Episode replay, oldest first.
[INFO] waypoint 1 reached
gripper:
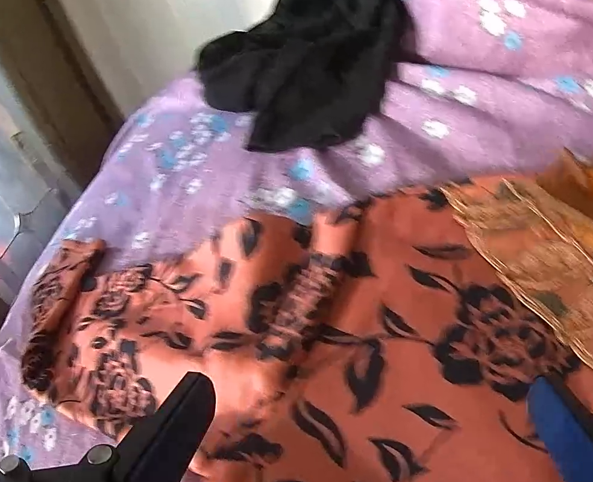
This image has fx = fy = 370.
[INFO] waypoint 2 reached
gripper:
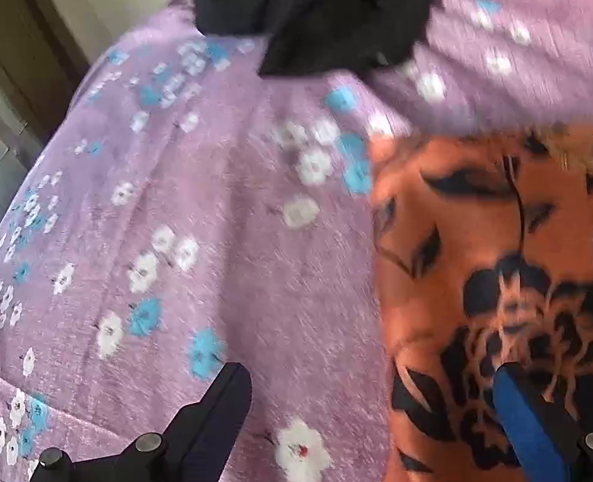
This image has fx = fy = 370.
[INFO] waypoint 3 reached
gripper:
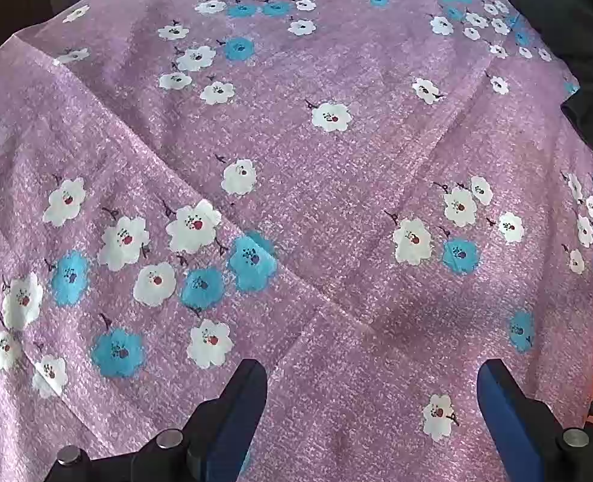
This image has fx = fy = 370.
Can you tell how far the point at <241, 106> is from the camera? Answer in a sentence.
The point at <241, 106> has a depth from the camera of 19.4 centimetres.
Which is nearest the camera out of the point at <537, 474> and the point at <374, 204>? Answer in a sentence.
Between the point at <374, 204> and the point at <537, 474>, the nearer to the camera turns out to be the point at <537, 474>.
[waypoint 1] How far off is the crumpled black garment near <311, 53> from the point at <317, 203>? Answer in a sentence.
From the point at <317, 203> to the crumpled black garment near <311, 53> it is 20.1 centimetres.
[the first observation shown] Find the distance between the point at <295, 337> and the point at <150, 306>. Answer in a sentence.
The direct distance between the point at <295, 337> and the point at <150, 306> works out to 14.9 centimetres.
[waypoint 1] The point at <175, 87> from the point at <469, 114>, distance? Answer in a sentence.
From the point at <175, 87> to the point at <469, 114> it is 49.0 centimetres.
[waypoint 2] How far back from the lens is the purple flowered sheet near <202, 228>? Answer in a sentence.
The range from the camera to the purple flowered sheet near <202, 228> is 23.1 centimetres.
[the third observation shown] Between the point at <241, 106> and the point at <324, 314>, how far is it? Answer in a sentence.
Measured in 3D, the distance from the point at <324, 314> to the point at <241, 106> is 12.0 centimetres.
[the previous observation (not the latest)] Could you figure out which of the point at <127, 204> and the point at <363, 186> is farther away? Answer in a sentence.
Looking at the point at <127, 204> and the point at <363, 186>, the one further back is the point at <127, 204>.
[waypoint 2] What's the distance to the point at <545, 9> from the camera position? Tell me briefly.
The depth of the point at <545, 9> is 26.5 centimetres.
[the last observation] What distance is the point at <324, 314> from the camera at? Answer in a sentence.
Seen from the camera, the point at <324, 314> lies at a depth of 15.6 centimetres.
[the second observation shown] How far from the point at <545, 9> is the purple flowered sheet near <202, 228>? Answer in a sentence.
As the crow flies, the purple flowered sheet near <202, 228> to the point at <545, 9> is 39.0 centimetres.
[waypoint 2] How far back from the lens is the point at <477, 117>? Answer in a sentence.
The point at <477, 117> has a depth from the camera of 21.8 centimetres.
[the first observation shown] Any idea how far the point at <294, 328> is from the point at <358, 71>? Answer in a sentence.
The Euclidean distance from the point at <294, 328> to the point at <358, 71> measures 29.9 centimetres.
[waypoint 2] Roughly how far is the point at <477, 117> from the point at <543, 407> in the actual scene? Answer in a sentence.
The point at <543, 407> lies at a distance from the point at <477, 117> of about 20.3 centimetres.
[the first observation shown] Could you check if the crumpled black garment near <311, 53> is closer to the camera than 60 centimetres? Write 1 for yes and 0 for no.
1
